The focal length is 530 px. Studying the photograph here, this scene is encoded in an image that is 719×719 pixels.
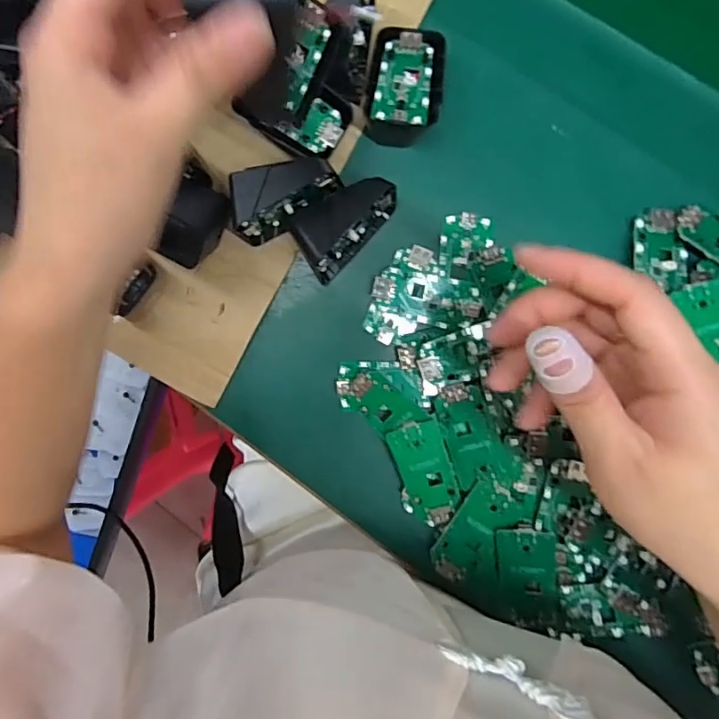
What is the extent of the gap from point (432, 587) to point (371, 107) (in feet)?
0.97

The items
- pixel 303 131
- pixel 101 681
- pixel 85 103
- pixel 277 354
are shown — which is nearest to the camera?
pixel 85 103

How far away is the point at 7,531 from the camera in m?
0.25

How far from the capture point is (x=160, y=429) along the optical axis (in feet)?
2.95

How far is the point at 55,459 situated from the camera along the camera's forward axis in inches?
9.82

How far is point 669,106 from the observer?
1.104ft

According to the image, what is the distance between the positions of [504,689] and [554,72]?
329 mm

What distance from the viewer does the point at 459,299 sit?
34.4cm

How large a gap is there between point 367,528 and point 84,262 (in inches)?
10.20

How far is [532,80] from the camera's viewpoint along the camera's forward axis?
33.3 centimetres

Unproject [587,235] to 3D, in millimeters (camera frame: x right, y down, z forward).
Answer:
(141, -81, 355)

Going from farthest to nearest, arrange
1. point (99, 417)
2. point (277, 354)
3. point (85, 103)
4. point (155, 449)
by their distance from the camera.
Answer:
point (155, 449) > point (99, 417) > point (277, 354) > point (85, 103)

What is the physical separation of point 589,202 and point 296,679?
0.31 metres

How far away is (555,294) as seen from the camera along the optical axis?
248 millimetres

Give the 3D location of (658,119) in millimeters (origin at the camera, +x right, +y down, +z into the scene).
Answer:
(177, -147, 338)

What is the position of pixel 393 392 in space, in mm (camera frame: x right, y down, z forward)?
(19, 19, 347)

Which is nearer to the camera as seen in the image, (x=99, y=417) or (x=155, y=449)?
(x=99, y=417)

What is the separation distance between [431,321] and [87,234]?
229 mm

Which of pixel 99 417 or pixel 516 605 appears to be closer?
pixel 516 605

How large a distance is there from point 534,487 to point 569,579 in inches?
2.47

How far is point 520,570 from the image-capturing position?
35.4 cm

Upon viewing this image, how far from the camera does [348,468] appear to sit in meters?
0.36
